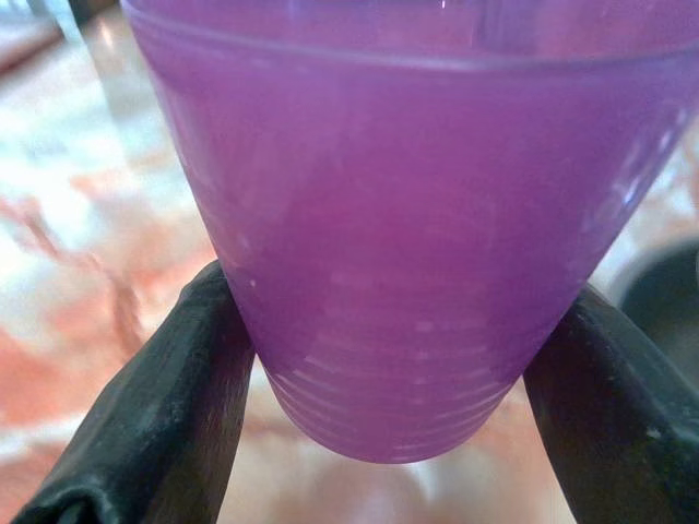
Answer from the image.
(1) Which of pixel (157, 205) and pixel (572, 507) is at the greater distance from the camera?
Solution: pixel (157, 205)
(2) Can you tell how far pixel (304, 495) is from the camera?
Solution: 13.9 cm
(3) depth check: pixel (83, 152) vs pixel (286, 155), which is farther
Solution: pixel (83, 152)
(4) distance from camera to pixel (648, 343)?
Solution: 6.4 cm
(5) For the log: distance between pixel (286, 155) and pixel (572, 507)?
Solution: 7.0 cm
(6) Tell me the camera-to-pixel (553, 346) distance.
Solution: 7.3 cm
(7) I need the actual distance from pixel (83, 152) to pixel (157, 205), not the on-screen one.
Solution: 10.2 cm
